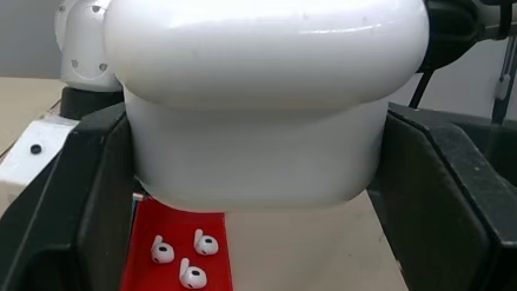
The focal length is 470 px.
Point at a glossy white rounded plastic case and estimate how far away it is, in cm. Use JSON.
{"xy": [258, 79], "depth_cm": 7.3}
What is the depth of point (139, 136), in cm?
8.8
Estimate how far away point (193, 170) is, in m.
0.09
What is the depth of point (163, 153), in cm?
8.8
